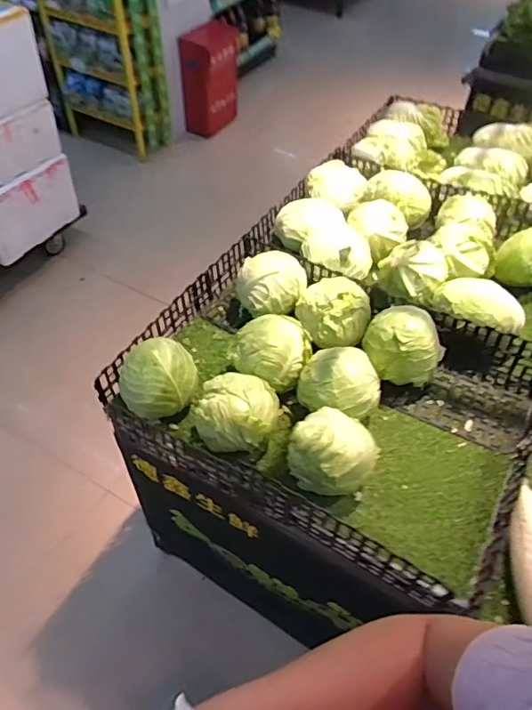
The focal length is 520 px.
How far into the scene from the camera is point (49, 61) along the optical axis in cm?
243.7

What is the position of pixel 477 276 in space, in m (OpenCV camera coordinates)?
(0.448, -0.167, 1.101)

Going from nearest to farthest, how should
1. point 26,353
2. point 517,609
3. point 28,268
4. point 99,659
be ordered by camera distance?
point 517,609 → point 99,659 → point 26,353 → point 28,268

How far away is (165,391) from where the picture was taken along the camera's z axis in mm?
891

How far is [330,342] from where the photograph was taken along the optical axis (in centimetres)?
99.9

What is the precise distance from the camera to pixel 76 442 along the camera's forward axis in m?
1.754

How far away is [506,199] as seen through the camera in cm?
118.6

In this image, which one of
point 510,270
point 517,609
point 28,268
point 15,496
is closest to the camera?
point 517,609

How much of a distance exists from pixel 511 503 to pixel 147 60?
231.4 centimetres

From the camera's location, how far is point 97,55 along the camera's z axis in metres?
2.322

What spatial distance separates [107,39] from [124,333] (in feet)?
4.285

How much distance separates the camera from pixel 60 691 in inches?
50.38

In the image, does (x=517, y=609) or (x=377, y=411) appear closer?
(x=517, y=609)

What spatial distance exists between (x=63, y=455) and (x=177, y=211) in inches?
46.12

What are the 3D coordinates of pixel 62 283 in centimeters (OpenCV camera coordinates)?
(-86.1, -30.3, 220.1)

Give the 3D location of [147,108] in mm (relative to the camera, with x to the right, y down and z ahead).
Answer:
(-558, -1160, 2442)

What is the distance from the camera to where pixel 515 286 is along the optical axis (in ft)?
3.694

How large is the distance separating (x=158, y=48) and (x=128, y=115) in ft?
1.146

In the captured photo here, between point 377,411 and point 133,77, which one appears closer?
point 377,411

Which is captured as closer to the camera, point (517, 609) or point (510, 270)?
point (517, 609)

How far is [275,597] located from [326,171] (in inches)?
40.45

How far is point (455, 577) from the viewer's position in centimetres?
75.5

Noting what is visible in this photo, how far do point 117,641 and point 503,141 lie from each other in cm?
165.6
